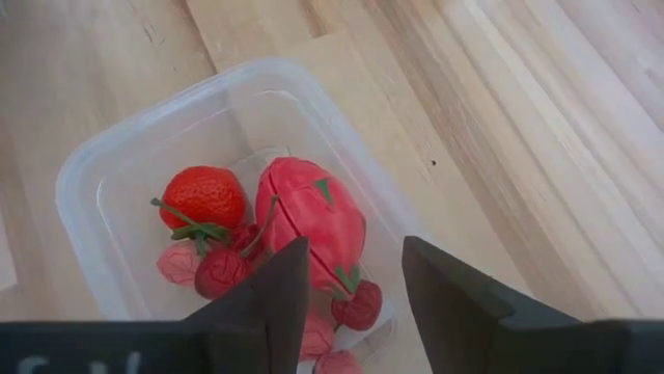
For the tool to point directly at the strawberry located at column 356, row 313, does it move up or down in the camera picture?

down

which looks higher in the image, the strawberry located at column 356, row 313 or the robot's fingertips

the robot's fingertips

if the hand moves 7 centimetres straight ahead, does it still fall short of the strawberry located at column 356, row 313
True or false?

false

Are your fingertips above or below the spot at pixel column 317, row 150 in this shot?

below

